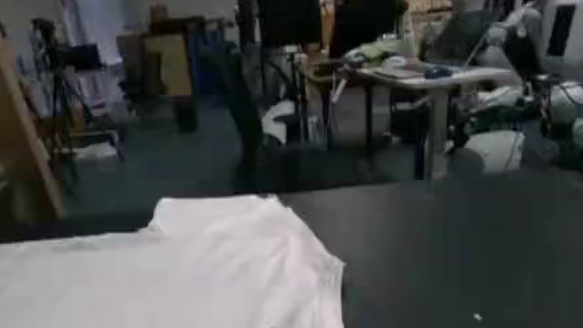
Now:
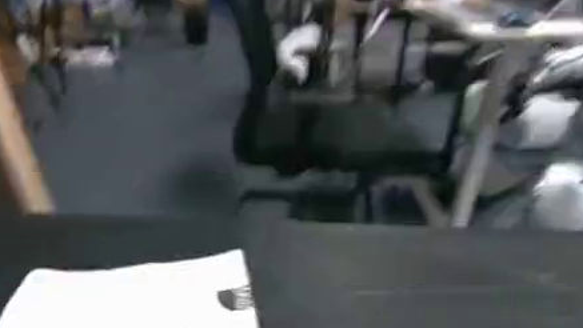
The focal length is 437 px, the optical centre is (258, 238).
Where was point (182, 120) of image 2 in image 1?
[183, 194]
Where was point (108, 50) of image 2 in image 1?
[110, 144]
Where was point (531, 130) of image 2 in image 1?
[484, 161]
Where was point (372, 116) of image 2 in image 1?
[344, 161]
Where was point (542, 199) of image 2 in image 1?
hidden
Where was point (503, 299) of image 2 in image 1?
[402, 207]
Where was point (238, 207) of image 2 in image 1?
hidden
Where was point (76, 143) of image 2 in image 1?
hidden
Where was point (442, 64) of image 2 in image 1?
[406, 121]
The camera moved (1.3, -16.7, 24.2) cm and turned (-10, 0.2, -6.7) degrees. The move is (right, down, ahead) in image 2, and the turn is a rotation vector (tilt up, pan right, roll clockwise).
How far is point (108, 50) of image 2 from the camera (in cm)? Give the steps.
Same point in image 1: (110, 144)
Lens distortion: small
Corrected for the turn = (110, 144) rotated by (10, -0.2, 6.7) degrees = (117, 42)
Shift in x = 117 - 108 = 9 px, too small to triangulate
Estimated depth ≈ 431.7 cm
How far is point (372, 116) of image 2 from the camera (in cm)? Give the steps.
Same point in image 1: (344, 161)
Lens distortion: small
Corrected for the turn = (344, 161) rotated by (10, -0.2, 6.7) degrees = (360, 91)
Shift in y = 91 - 116 = -25 px
Pixels from centre = 91 - 238 = -147 px
Depth = (focal length × move down - pixels from centre × move ahead) / shift = (437 × (-16.7) - (-147) × 24.2) / (-25) = (-7297.9 - (-3557.4)) / (-25) = -3740.5 / (-25) = 149.6 cm
